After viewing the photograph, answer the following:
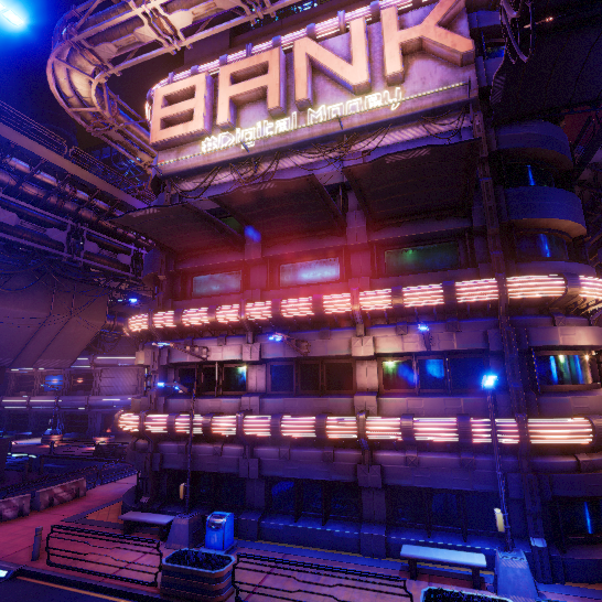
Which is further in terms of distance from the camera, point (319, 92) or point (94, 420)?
point (94, 420)

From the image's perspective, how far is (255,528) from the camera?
14175 millimetres

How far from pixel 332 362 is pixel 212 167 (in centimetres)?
1139

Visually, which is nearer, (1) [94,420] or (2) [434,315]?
(2) [434,315]

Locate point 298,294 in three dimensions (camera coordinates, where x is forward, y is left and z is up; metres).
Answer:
(15.53, 0.08, 0.27)

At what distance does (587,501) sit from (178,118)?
23498mm

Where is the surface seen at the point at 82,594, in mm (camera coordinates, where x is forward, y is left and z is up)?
(11515, 6743, -9108)

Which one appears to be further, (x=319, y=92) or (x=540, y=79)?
(x=319, y=92)

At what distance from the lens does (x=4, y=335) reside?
24175 millimetres

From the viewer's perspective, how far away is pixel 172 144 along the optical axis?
18.4 metres

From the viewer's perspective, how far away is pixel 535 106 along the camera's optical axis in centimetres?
1239

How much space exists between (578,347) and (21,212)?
28446mm

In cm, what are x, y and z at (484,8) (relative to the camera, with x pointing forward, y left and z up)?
(1513, -825, 1312)

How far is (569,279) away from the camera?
11367 mm

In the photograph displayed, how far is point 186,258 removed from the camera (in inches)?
720

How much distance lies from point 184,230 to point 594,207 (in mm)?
20388

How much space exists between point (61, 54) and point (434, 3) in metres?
20.0

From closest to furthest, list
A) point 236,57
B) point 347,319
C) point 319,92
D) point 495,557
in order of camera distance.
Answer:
1. point 495,557
2. point 347,319
3. point 319,92
4. point 236,57

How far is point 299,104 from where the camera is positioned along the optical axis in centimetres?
1556

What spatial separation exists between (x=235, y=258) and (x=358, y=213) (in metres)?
6.28

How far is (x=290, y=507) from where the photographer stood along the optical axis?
14645 mm

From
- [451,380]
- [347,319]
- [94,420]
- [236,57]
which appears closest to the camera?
[451,380]

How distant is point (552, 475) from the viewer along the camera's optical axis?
1093cm
